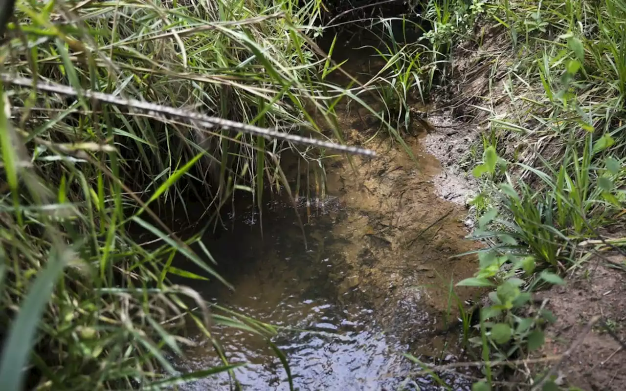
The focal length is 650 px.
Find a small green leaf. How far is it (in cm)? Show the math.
Position in the image: (474, 282)
Endpoints: (456, 283), (493, 285)
Apparent size = sqrt((493 - 456)^2 + (285 - 283)^2) = 37 px
Actual size: about 6.0 cm
Depth = focal length * actual size / apparent size = 650 * 6.0 / 37 = 105.4 cm
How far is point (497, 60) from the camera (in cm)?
157.9
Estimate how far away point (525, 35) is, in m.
1.527
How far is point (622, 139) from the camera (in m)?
1.228
